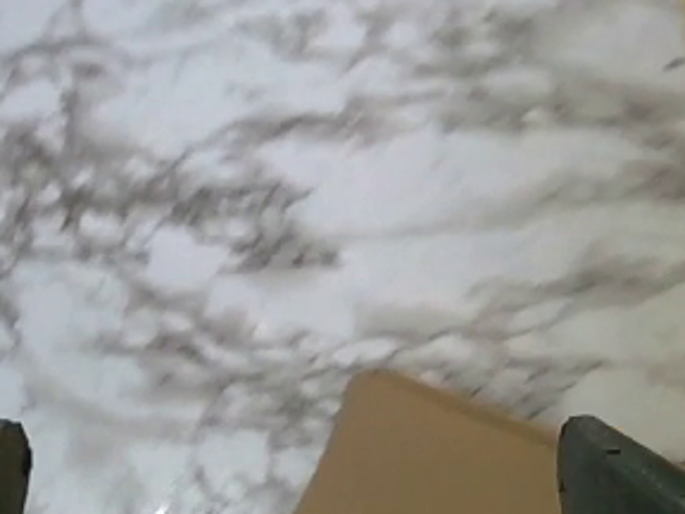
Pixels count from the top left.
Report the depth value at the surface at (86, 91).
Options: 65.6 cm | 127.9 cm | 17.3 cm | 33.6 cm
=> 65.6 cm
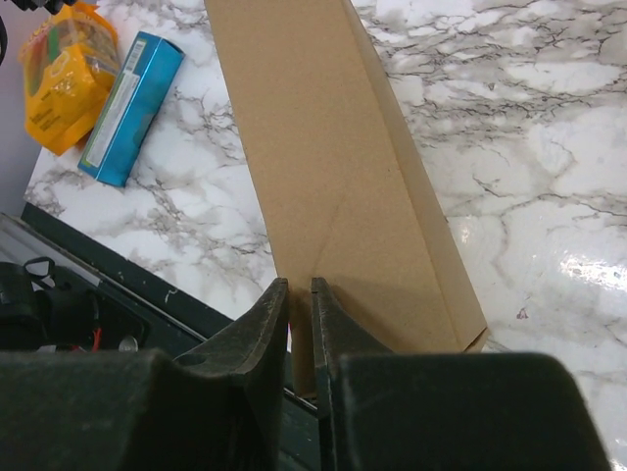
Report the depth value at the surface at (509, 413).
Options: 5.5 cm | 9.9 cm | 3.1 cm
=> 3.1 cm
